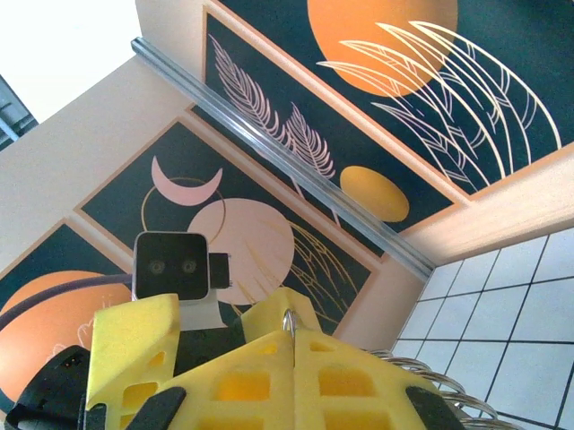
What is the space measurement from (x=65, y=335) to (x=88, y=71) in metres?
1.00

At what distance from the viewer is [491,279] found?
61.7cm

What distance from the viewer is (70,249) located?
736 mm

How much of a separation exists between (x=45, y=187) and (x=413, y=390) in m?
0.89

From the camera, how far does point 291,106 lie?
2.466 feet

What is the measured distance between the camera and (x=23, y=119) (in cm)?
248.4

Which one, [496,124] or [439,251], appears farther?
[439,251]

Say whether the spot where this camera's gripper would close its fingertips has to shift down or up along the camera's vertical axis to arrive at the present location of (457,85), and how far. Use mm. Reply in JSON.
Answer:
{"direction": "up", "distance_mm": 224}

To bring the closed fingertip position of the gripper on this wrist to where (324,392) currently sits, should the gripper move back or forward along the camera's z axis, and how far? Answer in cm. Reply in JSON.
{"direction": "back", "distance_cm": 2.7}

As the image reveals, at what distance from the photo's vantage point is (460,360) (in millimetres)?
546

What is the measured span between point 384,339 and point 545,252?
399mm

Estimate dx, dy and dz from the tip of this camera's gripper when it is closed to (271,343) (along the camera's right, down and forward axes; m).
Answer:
(-0.006, -0.006, -0.011)

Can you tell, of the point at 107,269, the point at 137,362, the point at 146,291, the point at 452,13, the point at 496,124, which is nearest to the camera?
the point at 137,362

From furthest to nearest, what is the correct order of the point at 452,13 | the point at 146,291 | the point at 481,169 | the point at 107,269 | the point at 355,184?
the point at 355,184
the point at 107,269
the point at 481,169
the point at 452,13
the point at 146,291

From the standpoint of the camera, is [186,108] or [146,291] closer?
[146,291]

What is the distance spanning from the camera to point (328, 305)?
0.82 metres

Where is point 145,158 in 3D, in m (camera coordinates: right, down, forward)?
(-0.332, -0.143, 0.832)

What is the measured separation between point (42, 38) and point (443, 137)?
1.47m

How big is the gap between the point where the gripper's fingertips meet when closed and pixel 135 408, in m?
0.06

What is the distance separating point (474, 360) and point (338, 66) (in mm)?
512

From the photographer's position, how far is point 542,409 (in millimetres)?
382

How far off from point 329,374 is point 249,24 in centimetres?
70.0

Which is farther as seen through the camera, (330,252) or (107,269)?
(330,252)

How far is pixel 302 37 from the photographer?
597 millimetres

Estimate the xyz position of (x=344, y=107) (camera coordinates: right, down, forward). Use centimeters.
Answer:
(10.9, -20.9, 66.1)

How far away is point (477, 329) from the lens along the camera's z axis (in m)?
0.56

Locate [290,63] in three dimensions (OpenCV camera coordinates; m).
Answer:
(0.006, -0.291, 0.661)
